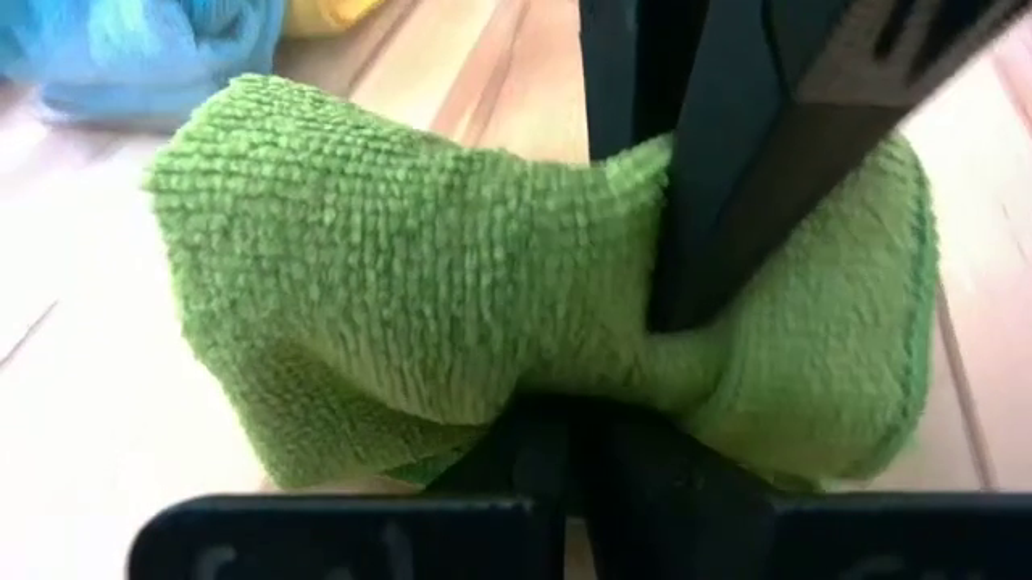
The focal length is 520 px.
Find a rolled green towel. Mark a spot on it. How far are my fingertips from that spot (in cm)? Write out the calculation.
Where the fingertips would meet: at (569, 385), depth ≈ 11.0 cm
Rolled green towel: at (486, 306), depth ≈ 6.6 cm
Forward = object depth - fingertip depth = 6.6 - 11.0 = -4.4 cm
Right of the fingertips ≈ -1.4 cm
Down from the fingertips ≈ -1.7 cm
Distance = √(forward² + right² + down²) = √((-4.4)² + (-1.4)² + (-1.7)²) = 4.9 cm
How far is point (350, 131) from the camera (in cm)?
6.3
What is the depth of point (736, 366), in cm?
7.3
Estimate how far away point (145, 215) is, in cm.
17.2
